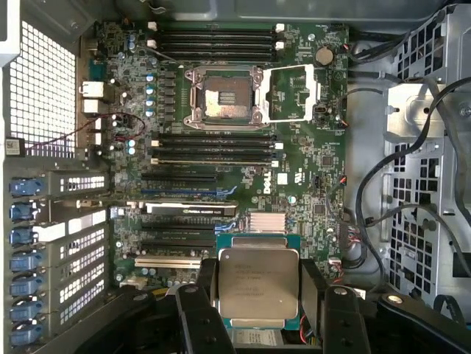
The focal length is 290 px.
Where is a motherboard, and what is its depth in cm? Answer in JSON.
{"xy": [294, 185], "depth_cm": 35.3}
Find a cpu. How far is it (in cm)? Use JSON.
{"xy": [259, 285], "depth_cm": 15.5}
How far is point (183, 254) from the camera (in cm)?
35.4
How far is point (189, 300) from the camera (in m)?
0.102
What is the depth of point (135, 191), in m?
0.355
